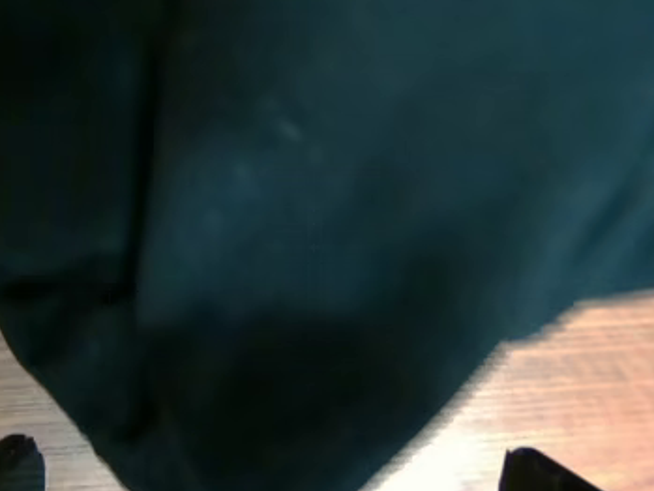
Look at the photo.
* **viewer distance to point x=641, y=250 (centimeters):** 15
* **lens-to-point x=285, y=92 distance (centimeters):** 11
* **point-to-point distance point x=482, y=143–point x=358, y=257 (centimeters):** 3
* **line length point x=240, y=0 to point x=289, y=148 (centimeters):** 3
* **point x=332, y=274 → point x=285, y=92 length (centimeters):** 4
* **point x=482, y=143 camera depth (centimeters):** 12
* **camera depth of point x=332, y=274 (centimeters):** 12
